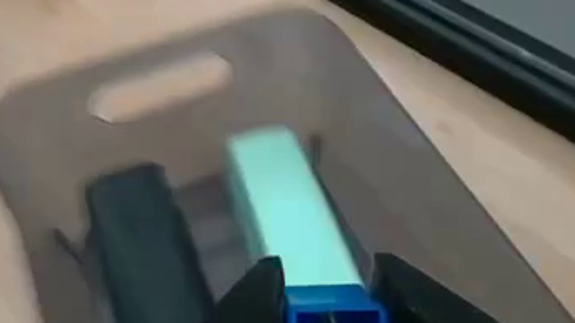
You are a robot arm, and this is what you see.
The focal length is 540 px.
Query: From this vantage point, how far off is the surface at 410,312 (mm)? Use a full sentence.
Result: From the look of it, the surface at 410,312 is 79 mm from the camera.
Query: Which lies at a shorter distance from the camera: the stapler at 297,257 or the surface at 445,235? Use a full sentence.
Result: Of the stapler at 297,257 and the surface at 445,235, the camera is closer to the stapler at 297,257.
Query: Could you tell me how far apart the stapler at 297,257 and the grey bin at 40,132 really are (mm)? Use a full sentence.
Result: The estimated distance from the grey bin at 40,132 to the stapler at 297,257 is 103 mm.
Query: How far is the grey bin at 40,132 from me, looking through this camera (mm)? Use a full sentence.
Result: From where the picture was taken, the grey bin at 40,132 is about 195 mm away.
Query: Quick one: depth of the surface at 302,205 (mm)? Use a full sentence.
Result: The photo places the surface at 302,205 at a depth of 199 mm.
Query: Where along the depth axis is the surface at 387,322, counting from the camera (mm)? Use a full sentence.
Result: The surface at 387,322 has a depth from the camera of 87 mm.
